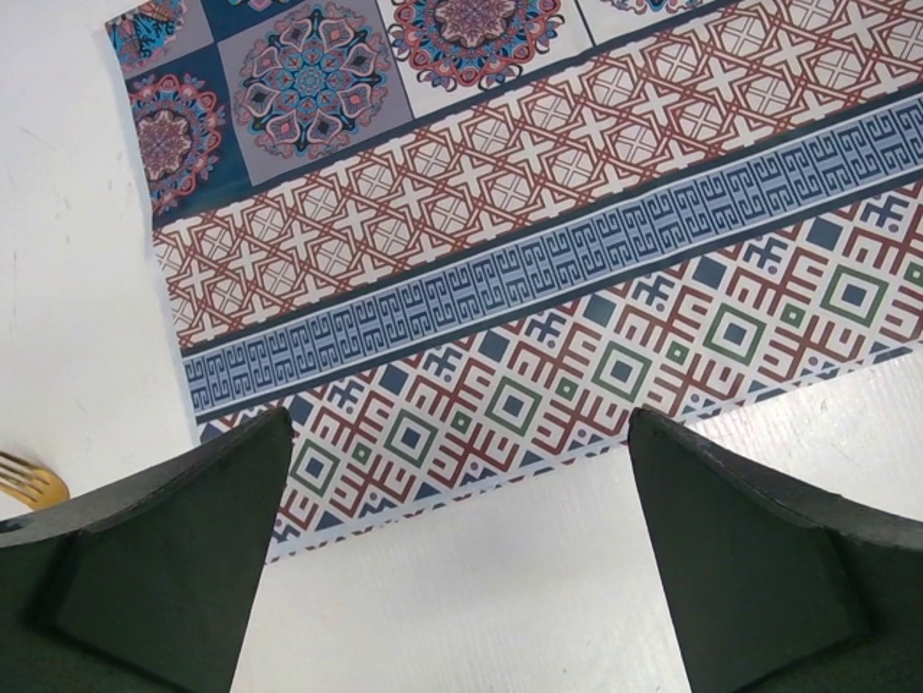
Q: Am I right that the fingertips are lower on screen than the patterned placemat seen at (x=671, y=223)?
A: yes
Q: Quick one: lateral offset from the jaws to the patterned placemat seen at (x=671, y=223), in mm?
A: 115 mm to the right
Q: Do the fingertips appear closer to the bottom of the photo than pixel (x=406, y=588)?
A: no
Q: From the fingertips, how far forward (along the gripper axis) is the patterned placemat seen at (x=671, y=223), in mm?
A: 172 mm
